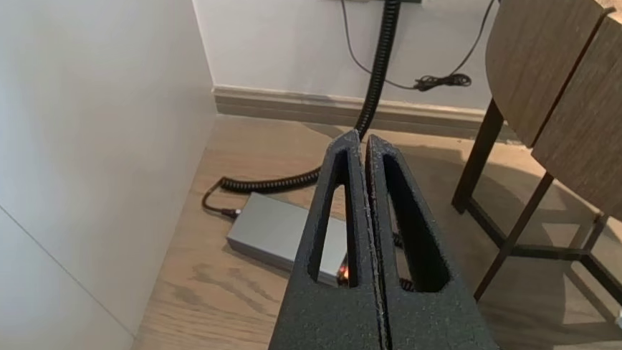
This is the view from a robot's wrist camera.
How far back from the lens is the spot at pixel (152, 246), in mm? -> 862mm.
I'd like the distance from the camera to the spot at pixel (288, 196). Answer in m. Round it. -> I'd say 1.00m.
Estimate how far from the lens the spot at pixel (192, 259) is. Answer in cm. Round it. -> Somewhere near 93cm.
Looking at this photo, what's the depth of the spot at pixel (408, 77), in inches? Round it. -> It's 40in away.
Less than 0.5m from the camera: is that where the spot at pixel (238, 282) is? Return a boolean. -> False
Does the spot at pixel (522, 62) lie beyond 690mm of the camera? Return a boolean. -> False
